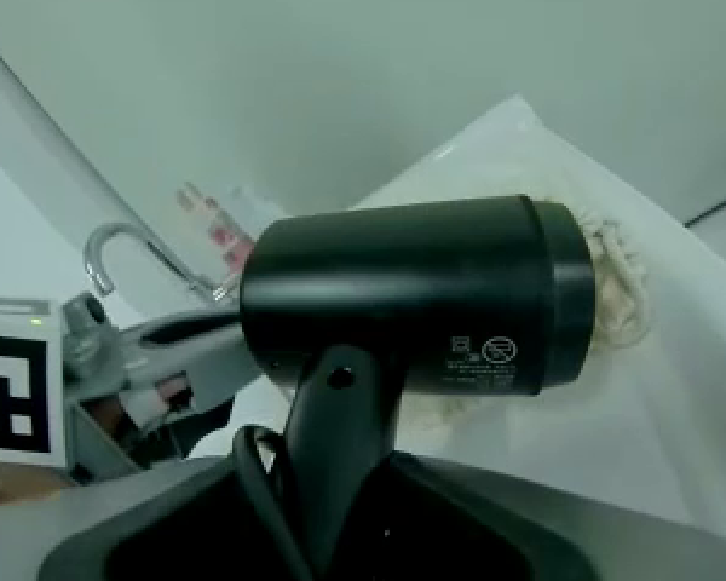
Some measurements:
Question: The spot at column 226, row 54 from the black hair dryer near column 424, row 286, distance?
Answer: About 60.4 cm.

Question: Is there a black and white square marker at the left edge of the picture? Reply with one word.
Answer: Yes

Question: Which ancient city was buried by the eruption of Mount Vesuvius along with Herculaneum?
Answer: Pompeii

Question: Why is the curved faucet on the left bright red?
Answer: The curved faucet is not red; it is shiny silver.

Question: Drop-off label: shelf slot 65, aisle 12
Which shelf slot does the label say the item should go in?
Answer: Slot 65

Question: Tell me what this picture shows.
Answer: A gripper holds a black hair dryer in front of a white surface with a cream-coloured, ruffled item on it, with a curved metal faucet and a black-and-white marker on the left.

